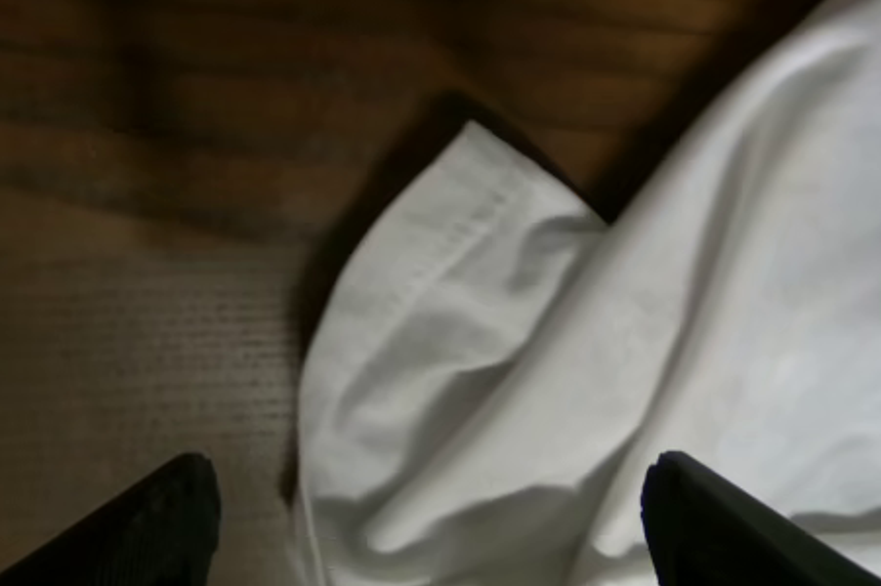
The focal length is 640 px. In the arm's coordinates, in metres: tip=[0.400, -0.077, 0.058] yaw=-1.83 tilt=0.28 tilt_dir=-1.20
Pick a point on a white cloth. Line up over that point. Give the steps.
White cloth: at (796, 327)
Going straight down, the gripper lands at: (372, 327)
Gap right in the image ≈ 0.110 m
Gap up in the image ≈ -0.004 m
Image right, in the arm's axes = (cos(yaw), sin(yaw)) = (cos(-1.83), sin(-1.83)) = (-0.256, -0.967)
Image up, in the arm's axes = (-sin(yaw), cos(yaw)) = (0.967, -0.256)
Move = gap right * image right + gap up * image up = 0.110 * (-0.256, -0.967) + (-0.004) * (0.967, -0.256) = (-0.032, -0.105) m
New position = tip + move = (0.400, -0.077) + (-0.032, -0.105) = (0.368, -0.182) m
Length of the move = sqrt((-0.032)^2 + (-0.105)^2) = 0.110 m
Lined up before the move (within 0.02 m)? 0.110 >= 0.02, so no
